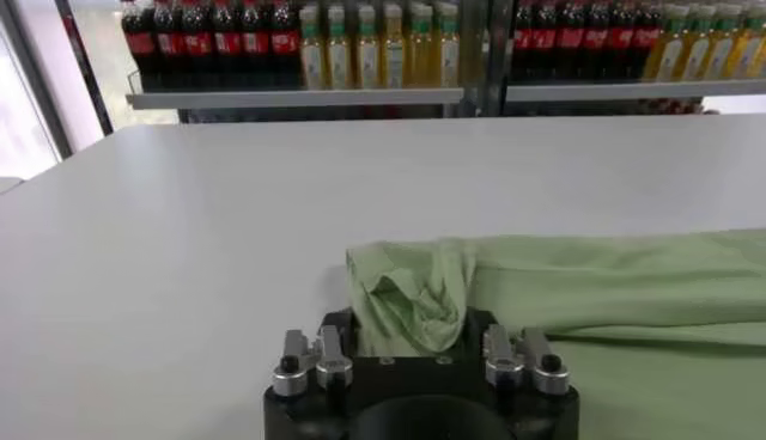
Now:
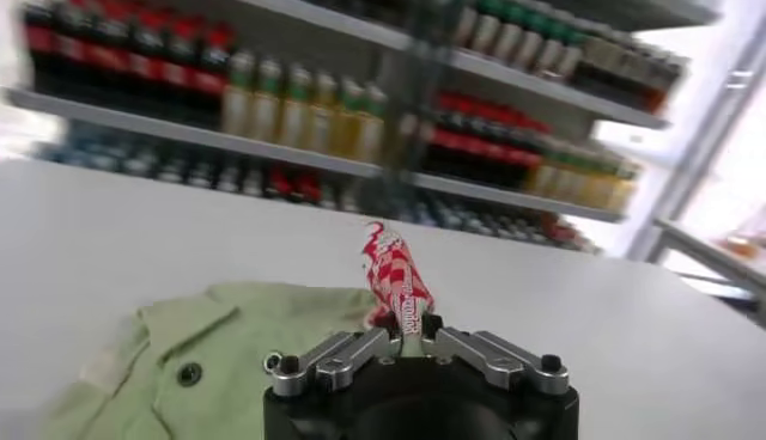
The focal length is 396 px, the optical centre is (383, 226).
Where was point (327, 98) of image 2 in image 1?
[396, 27]
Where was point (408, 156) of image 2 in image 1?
[495, 69]
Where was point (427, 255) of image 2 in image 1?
[527, 141]
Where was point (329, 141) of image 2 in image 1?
[408, 73]
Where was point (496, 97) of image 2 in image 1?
out of view
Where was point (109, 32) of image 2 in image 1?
[191, 19]
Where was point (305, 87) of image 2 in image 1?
[372, 21]
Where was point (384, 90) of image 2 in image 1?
[453, 2]
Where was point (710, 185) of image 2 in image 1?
out of view
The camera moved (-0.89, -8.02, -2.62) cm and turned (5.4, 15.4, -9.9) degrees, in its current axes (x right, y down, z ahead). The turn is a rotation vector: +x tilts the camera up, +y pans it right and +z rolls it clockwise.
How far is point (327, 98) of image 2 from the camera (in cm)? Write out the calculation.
In image 1: (396, 27)
Lens distortion: small
With the camera's turn undone = (396, 27) rotated by (-5.4, -15.4, 9.9) degrees = (321, 65)
Disparity in y = 65 - 98 = -33 px
Pixels from centre = 65 - 226 = -161 px
Depth = (focal length × move down - pixels from centre × move ahead) / disparity = (396 × (-8.02) - (-161) × (-2.62)) / (-33) = (-3175.92 - 421.82) / (-33) = -3597.74 / (-33) = 109.0 cm
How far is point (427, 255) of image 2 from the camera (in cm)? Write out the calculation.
In image 1: (527, 141)
Lens distortion: small
With the camera's turn undone = (527, 141) rotated by (-5.4, -15.4, 9.9) degrees = (422, 199)
Disparity in y = 199 - 255 = -56 px
Pixels from centre = 199 - 226 = -27 px
Depth = (focal length × move down - pixels from centre × move ahead) / disparity = (396 × (-8.02) - (-27) × (-2.62)) / (-56) = (-3175.92 - 70.74) / (-56) = -3246.66 / (-56) = 58.0 cm
